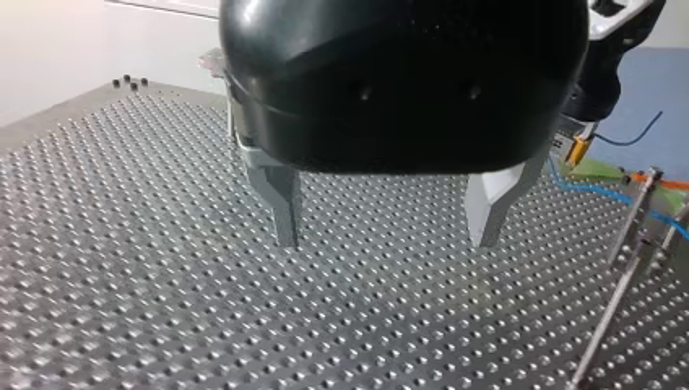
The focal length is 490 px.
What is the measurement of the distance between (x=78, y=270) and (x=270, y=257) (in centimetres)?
15.2

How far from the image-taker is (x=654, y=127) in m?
0.851

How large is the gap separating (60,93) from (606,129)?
1.375m

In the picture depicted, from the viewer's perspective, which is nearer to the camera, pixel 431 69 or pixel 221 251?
pixel 431 69

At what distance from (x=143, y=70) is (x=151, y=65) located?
30 millimetres

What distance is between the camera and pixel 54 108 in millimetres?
662

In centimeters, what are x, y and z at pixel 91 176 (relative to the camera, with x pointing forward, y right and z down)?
(52.2, -27.2, -3.6)

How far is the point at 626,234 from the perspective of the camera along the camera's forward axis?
0.936 ft

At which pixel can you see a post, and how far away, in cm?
(616, 301), 30.8 cm

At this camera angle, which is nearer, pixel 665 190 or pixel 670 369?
pixel 670 369

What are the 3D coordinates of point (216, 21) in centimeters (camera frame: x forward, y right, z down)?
(121.3, -32.6, -46.2)

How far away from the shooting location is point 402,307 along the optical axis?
0.400 m

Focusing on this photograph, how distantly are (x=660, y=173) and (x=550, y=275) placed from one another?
217 millimetres

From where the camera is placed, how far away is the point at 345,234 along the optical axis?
1.593 ft

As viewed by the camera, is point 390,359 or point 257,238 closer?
point 390,359

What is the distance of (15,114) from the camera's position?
145.6 centimetres

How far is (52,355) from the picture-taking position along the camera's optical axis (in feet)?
1.051

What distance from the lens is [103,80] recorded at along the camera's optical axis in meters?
1.344
